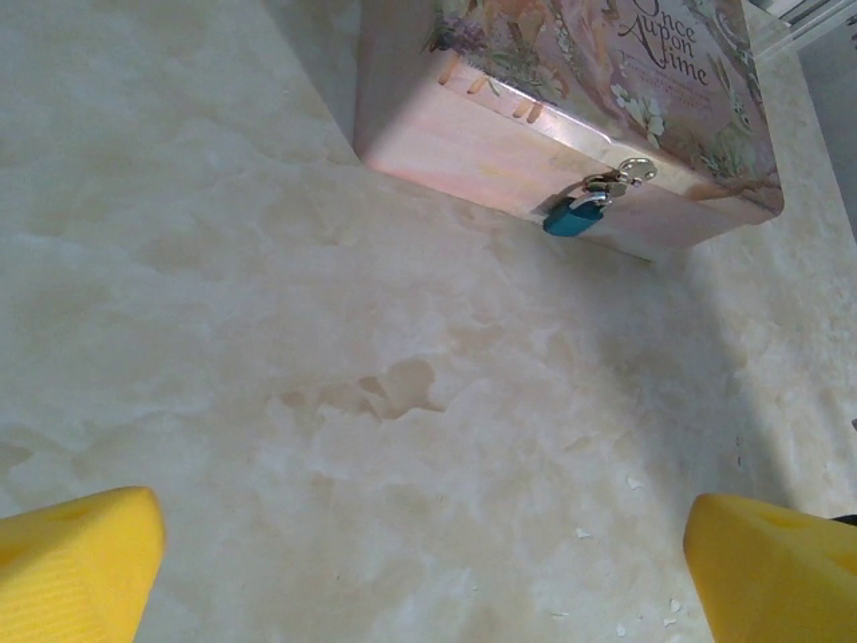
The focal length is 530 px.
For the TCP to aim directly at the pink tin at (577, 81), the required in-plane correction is 0.07 m right and 0.07 m up.
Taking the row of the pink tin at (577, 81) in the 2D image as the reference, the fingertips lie below it.
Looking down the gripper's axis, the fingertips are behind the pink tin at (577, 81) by 0.19 m.
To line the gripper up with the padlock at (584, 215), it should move 0.09 m right and 0.00 m up.
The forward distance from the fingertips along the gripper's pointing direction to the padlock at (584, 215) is 0.21 m.
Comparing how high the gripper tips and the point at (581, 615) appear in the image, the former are higher.
